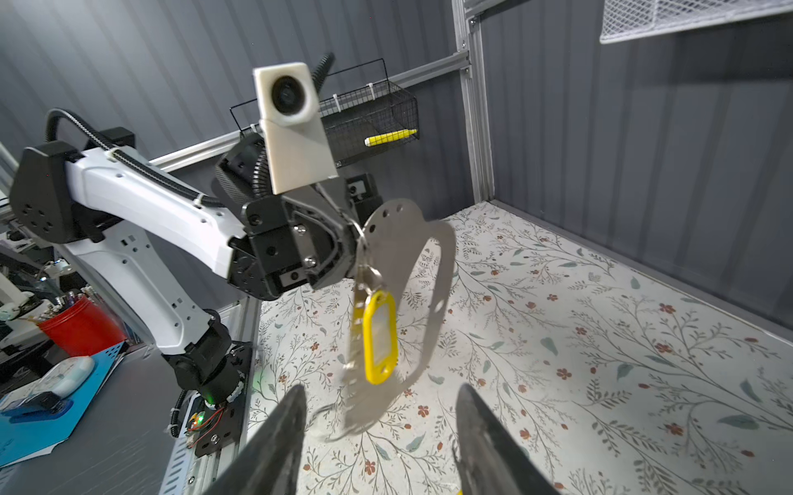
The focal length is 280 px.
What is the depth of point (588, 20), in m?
0.46
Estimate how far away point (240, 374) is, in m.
0.54
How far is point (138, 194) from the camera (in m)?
0.30
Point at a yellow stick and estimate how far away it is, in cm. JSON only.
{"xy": [392, 136], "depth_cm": 59.1}
